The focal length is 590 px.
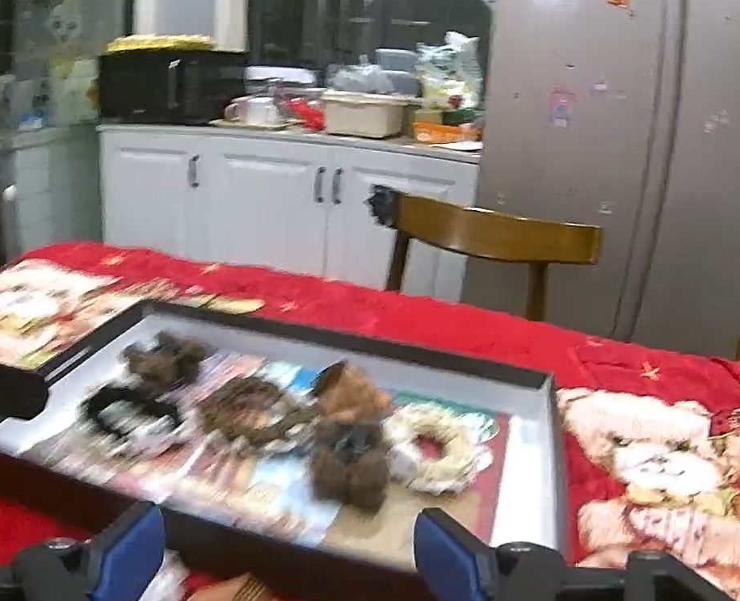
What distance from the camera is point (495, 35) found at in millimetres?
1274

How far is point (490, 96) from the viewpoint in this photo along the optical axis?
4.364 ft

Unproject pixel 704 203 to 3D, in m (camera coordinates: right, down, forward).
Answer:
(0.794, -0.245, 1.260)

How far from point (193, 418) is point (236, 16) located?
2.218 metres

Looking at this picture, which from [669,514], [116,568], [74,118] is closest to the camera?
[116,568]

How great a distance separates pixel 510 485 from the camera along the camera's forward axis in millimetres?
339

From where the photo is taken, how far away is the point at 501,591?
0.077 meters

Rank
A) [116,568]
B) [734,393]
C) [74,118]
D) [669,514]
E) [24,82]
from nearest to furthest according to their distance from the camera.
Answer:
1. [116,568]
2. [669,514]
3. [734,393]
4. [24,82]
5. [74,118]

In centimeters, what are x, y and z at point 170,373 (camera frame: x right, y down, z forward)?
(-13.2, 4.7, 38.2)

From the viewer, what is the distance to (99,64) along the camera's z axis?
6.353 feet

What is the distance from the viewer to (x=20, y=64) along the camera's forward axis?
1.707 metres

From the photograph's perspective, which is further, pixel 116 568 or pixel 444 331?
pixel 444 331

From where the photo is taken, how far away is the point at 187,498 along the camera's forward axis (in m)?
0.300

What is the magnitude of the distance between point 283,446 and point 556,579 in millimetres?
276

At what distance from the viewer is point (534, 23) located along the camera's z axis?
124.2 cm

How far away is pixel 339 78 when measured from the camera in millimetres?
1816

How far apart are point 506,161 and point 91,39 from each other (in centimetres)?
166.1

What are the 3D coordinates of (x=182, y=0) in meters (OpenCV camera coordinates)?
(-0.728, -1.264, 2.186)

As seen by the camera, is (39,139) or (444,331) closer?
(444,331)

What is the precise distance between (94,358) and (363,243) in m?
1.517

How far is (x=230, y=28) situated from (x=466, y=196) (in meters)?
1.202

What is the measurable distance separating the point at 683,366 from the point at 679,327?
951 millimetres
